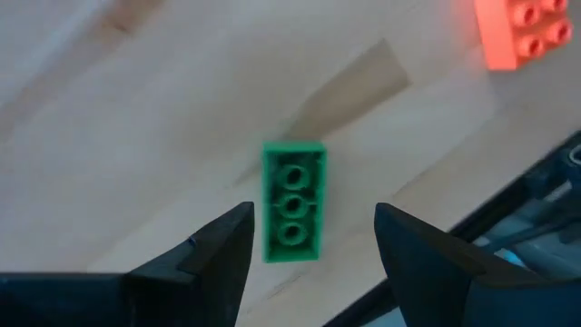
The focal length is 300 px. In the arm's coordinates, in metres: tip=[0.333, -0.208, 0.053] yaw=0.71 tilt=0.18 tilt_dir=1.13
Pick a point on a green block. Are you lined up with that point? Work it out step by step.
Green block: at (293, 159)
Where the gripper would land: (299, 181)
Gap right in the image ≈ -0.002 m
Gap up in the image ≈ 0.011 m
Image right, in the arm's axes = (cos(yaw), sin(yaw)) = (cos(0.71), sin(0.71)) = (0.758, 0.652)
Image up, in the arm's axes = (-sin(yaw), cos(yaw)) = (-0.652, 0.758)
Move = gap right × image right + gap up × image up = -0.002 × (0.758, 0.652) + 0.011 × (-0.652, 0.758) = (-0.009, 0.007) m
New position = tip + move = (0.333, -0.208) + (-0.009, 0.007) = (0.324, -0.201) m
Distance to move = √((-0.009)² + 0.007²) = 0.011 m
Lined up (within 0.02 m)? 0.011 < 0.02, so yes
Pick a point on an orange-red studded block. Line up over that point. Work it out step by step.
Orange-red studded block: at (525, 25)
Where the gripper would land: (299, 181)
Gap right in the image ≈ 0.114 m
Gap up in the image ≈ 0.075 m
Image right, in the arm's axes = (cos(yaw), sin(yaw)) = (cos(0.71), sin(0.71)) = (0.758, 0.652)
Image up, in the arm's axes = (-sin(yaw), cos(yaw)) = (-0.652, 0.758)
Move = gap right × image right + gap up × image up = 0.114 × (0.758, 0.652) + 0.075 × (-0.652, 0.758) = (0.038, 0.131) m
New position = tip + move = (0.333, -0.208) + (0.038, 0.131) = (0.371, -0.077) m
Distance to move = √(0.038² + 0.131²) = 0.136 m
Lined up to begin with (within 0.02 m)? 0.136 ≥ 0.02, so no
